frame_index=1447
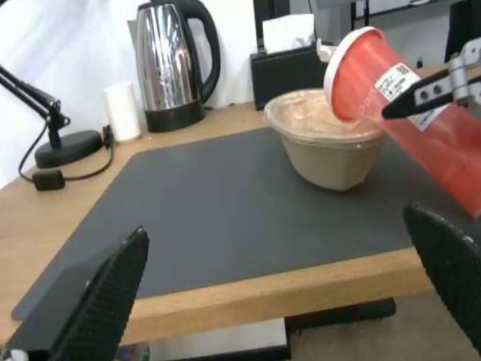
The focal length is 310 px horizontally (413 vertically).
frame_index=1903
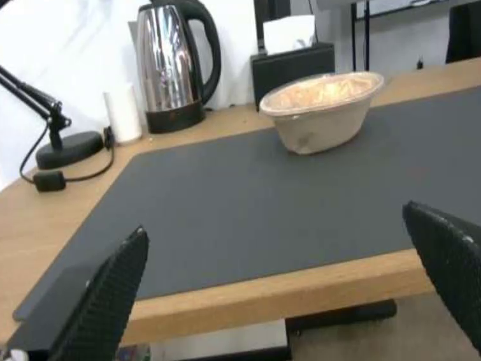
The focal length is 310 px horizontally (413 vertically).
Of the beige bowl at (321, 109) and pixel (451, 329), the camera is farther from pixel (451, 329).
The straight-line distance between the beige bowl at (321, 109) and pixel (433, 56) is 281 centimeters.
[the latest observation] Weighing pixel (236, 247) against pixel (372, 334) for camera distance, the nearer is pixel (236, 247).
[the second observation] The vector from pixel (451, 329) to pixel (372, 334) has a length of 31 centimeters.
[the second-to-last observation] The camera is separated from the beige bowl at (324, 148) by 33 centimeters.
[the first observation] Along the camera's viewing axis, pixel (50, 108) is 68 centimeters out.
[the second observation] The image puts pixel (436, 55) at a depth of 264 centimeters.
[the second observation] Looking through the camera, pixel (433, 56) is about 265 centimeters away.
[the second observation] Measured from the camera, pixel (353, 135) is 49 centimeters away.
